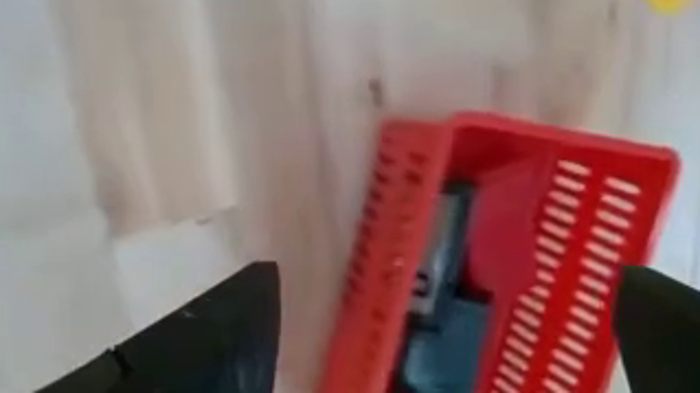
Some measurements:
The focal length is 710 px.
Prompt: Does the surface at [615, 178] sit beyond the 67 centimeters mark from the camera? True or false?
Response: False

Prompt: At what distance from the camera does the surface at [134, 86] appear (cm)?
Response: About 22.5 centimeters

Prompt: Checking: how far is the red perforated plastic basket at [569, 323] from my camera right now (cm)?
Response: About 30.2 centimeters

Prompt: Need to know the nearer one: the surface at [38, 93] or the surface at [639, 240].
Response: The surface at [38, 93]

Prompt: Kindly provide the distance between the surface at [134, 86] and the red perforated plastic basket at [569, 323]. [cm]
Response: About 19.9 centimeters

Prompt: What distance separates the surface at [455, 150] from the camera (cm)?
Response: About 27.6 centimeters

Prompt: Which is closer: the surface at [183, 7], the surface at [525, 53]?
Response: The surface at [183, 7]

Prompt: Can you estimate how far the surface at [525, 53] is from the surface at [615, 178] (cm)?
Response: About 6.2 centimeters

